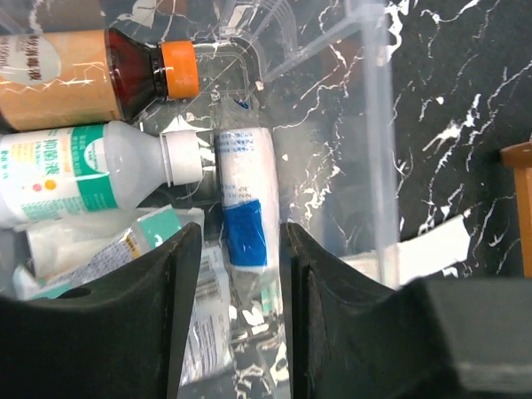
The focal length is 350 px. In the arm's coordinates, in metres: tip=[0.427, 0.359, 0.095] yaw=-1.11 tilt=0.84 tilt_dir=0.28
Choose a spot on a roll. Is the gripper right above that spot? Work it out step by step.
Roll: pixel (245, 195)
Spot straight below the gripper: (224, 214)
Gap right in the image ≈ 0.011 m
Gap up in the image ≈ 0.010 m
Image right, in the arm's axes = (cos(yaw), sin(yaw)) = (cos(-1.11), sin(-1.11)) = (0.445, -0.896)
Image up, in the arm's axes = (-sin(yaw), cos(yaw)) = (0.896, 0.445)
Move = gap right · image right + gap up · image up = 0.011 · (0.445, -0.896) + 0.010 · (0.896, 0.445) = (0.014, -0.005) m
Target = tip + move = (0.427, 0.359) + (0.014, -0.005) = (0.441, 0.354) m
Length of the move = √(0.014² + (-0.005)²) = 0.015 m
Lined up (within 0.02 m)? 0.015 < 0.02, so yes
